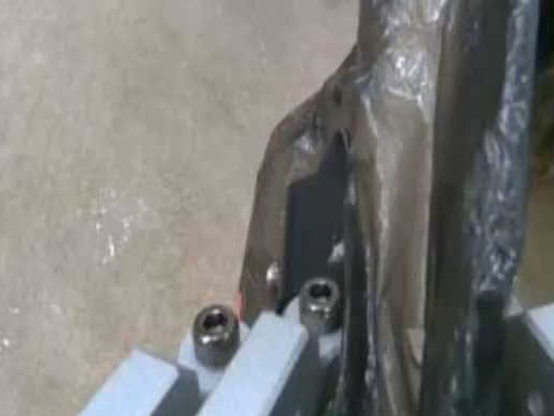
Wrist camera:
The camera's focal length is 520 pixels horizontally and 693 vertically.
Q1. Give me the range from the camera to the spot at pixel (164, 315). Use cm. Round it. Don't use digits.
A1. Forty-six centimetres

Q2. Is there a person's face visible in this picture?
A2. No, there isn't.

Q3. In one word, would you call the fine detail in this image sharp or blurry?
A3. Blurry

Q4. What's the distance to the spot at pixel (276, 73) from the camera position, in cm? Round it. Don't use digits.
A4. Sixty centimetres

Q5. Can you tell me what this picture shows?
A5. A close view of pale gripper parts with two metal socket-head bolts, next to crinkled, shiny plastic-like material, with a beige speckled surface behind.

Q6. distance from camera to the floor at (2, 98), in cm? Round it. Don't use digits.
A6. Forty-eight centimetres

